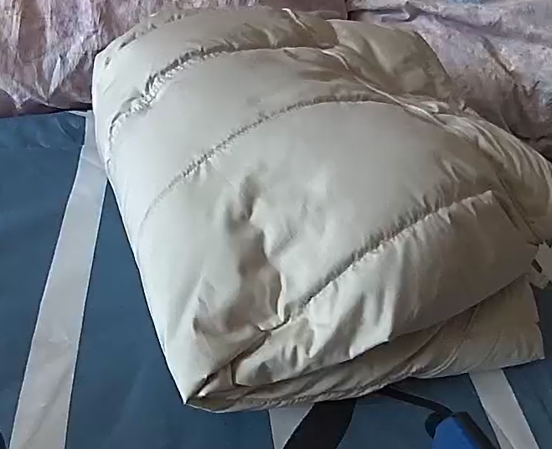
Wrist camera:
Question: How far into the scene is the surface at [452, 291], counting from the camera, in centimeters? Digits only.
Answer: 23.9

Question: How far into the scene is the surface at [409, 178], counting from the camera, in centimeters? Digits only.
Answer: 24.2

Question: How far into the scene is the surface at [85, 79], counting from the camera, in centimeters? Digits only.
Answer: 45.8

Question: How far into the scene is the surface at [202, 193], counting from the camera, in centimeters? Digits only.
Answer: 25.2

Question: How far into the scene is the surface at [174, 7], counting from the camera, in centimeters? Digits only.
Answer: 45.6

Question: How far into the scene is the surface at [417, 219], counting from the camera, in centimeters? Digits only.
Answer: 23.4

